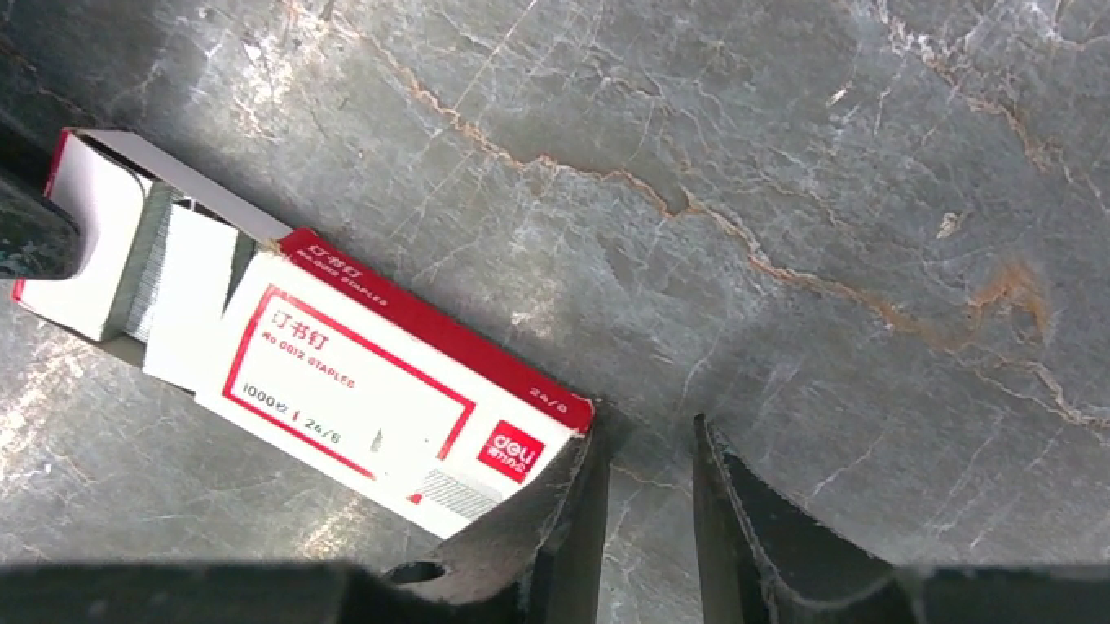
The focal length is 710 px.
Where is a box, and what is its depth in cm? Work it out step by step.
Pixel: (263, 321)
Opposite edges: (245, 427), (341, 253)
Apparent span = sqrt((341 - 245)^2 + (427 - 253)^2) = 199 px
Physical span: about 3.8 cm
Depth = focal length * physical span / apparent span = 710 * 3.8 / 199 = 13.6 cm
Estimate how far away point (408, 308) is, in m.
0.136
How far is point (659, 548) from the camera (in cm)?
16.3
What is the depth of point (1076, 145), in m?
0.130
